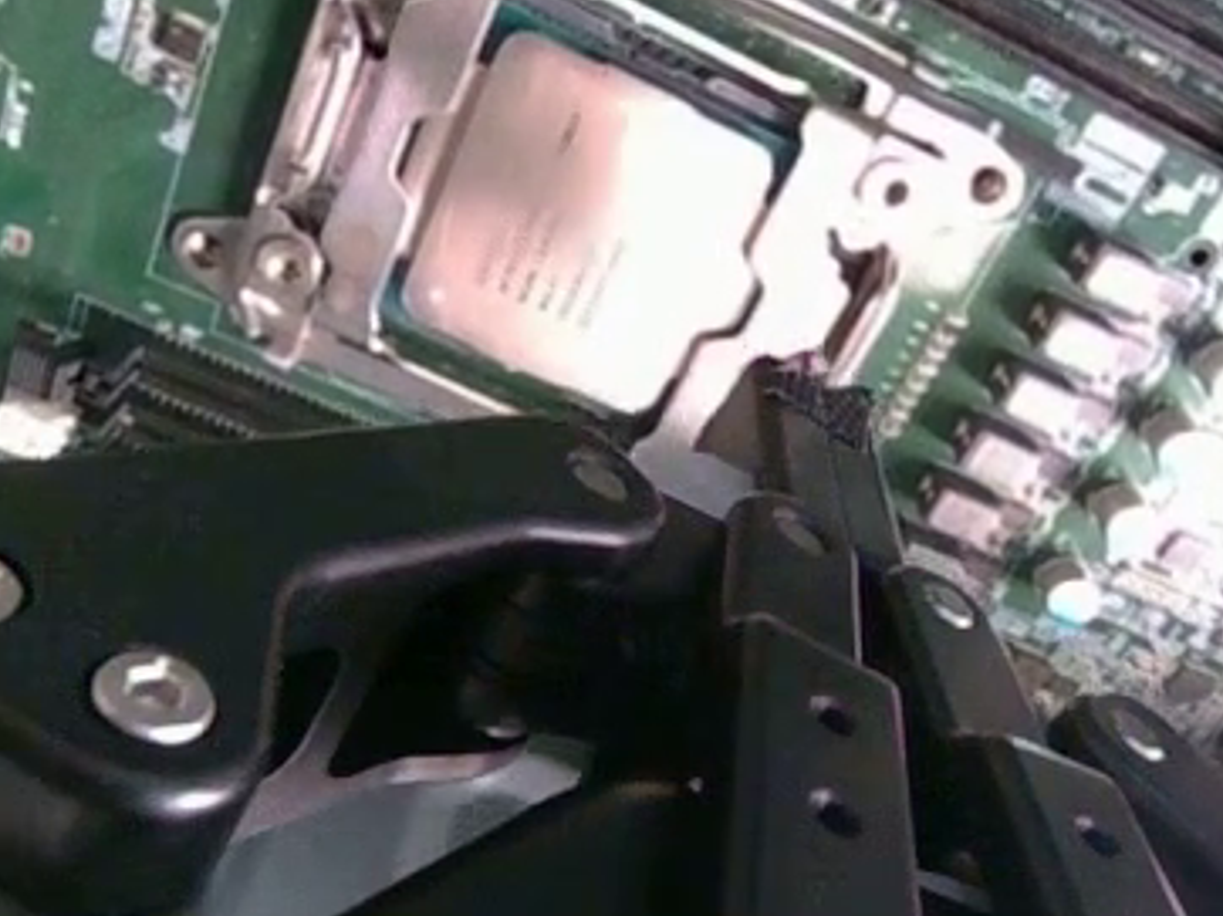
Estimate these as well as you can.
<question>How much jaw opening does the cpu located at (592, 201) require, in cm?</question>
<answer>4.4 cm</answer>
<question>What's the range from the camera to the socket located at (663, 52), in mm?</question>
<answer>171 mm</answer>
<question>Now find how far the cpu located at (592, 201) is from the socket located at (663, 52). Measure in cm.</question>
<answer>2.1 cm</answer>
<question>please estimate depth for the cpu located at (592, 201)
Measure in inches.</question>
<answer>6.9 in</answer>
